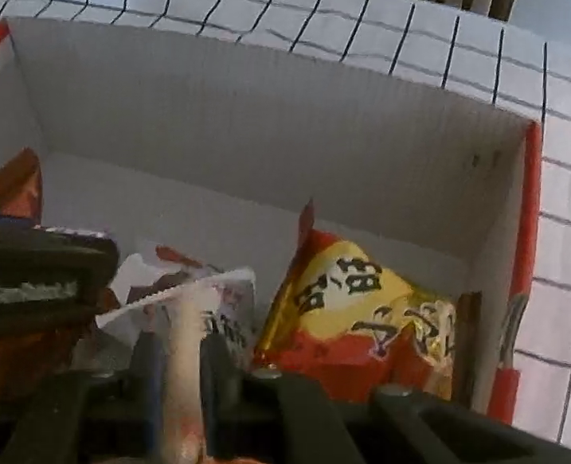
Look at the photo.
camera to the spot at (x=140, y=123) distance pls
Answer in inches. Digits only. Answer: 12.1
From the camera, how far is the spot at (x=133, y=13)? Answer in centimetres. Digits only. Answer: 43.4
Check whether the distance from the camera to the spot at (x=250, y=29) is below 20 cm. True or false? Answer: false
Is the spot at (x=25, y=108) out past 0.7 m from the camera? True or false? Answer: false
